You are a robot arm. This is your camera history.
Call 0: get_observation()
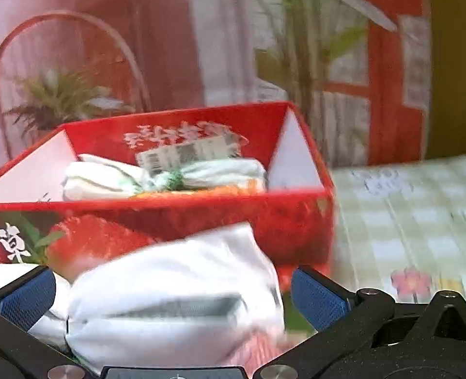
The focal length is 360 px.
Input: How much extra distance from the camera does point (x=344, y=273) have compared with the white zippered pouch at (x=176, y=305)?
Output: Roughly 0.128 m farther from the camera.
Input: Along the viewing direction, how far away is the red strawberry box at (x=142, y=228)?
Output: About 0.238 m.
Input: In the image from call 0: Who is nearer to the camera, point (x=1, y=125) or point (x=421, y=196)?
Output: Pretty sure it's point (x=421, y=196).
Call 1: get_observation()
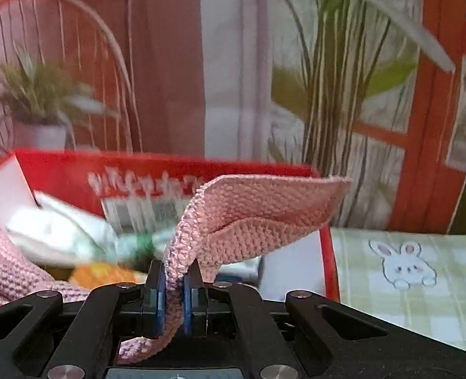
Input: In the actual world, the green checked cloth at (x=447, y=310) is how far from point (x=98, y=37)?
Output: Estimated: 0.586 m.
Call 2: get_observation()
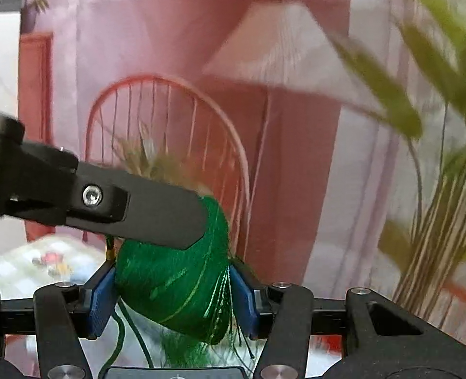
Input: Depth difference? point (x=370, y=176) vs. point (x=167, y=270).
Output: Just about 0.342 m.
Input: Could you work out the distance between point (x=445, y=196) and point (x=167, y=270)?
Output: That's roughly 0.419 m.
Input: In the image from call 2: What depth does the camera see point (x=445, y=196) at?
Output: 0.412 m, roughly.
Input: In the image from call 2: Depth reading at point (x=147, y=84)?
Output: Close to 0.622 m.
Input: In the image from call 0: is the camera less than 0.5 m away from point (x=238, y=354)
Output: yep
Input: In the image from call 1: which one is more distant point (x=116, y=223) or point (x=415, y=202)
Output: Point (x=415, y=202), I'd say.
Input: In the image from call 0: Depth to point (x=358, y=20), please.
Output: Point (x=358, y=20) sits about 0.510 m away.
